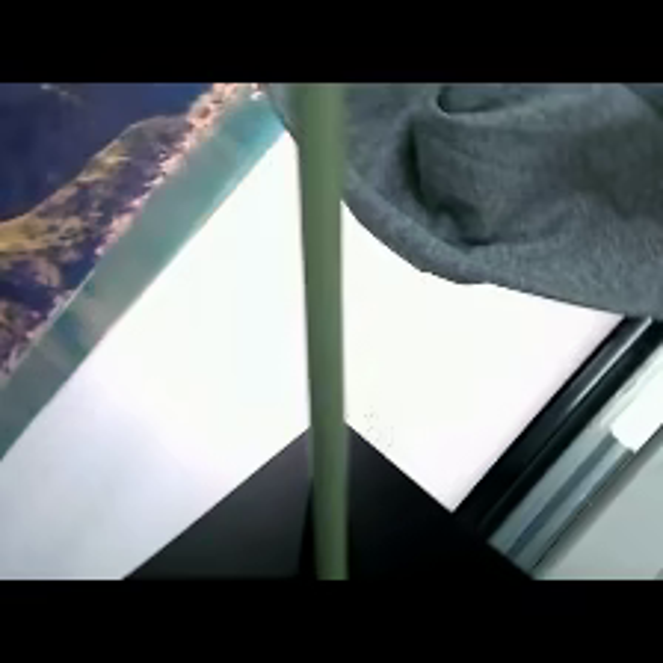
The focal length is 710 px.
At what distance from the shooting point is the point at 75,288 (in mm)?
436

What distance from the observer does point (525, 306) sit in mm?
441

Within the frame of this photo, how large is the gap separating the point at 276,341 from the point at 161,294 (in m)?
0.077

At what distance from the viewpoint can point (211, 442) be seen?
1.481 ft

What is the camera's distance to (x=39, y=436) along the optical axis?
0.450m

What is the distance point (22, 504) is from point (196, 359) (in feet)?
0.485

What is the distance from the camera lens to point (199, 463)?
45.4 cm

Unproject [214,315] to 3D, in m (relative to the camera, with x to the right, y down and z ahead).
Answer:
(-0.059, -0.017, 0.439)

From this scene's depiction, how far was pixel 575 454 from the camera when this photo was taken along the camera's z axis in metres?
0.460

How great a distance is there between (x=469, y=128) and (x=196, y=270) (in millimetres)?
179

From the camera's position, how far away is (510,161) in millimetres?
398

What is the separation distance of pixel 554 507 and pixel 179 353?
0.263 metres

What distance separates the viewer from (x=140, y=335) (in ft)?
1.451

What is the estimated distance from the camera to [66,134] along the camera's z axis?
420 millimetres

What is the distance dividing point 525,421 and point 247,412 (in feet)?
0.582

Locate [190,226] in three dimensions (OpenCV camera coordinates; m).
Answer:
(-0.072, -0.071, 0.431)

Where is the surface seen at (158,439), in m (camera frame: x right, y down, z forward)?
(-0.096, 0.061, 0.452)

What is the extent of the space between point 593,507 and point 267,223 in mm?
280
